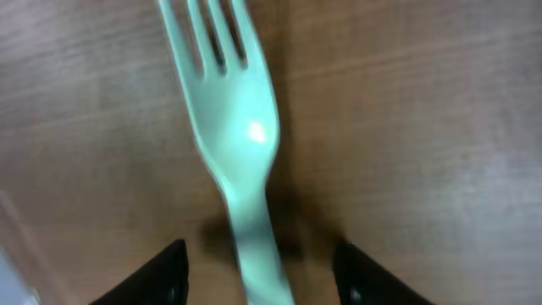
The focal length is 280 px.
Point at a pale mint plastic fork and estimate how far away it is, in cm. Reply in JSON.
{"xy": [234, 127], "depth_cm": 8.1}
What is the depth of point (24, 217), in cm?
11.0
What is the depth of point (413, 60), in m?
0.074
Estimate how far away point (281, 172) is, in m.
0.090
